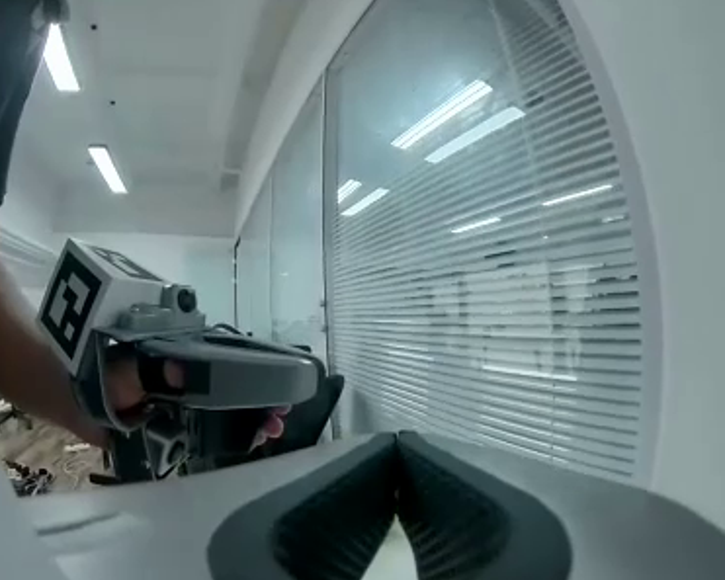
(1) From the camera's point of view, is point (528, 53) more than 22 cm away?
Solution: yes
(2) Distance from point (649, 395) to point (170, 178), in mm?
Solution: around 6308 mm
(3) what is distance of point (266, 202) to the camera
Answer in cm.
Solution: around 262.4 cm
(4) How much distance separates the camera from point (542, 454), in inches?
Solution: around 18.4 in
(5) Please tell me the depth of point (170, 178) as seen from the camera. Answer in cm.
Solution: around 476.5 cm
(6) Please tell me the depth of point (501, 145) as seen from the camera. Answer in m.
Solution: around 0.553 m
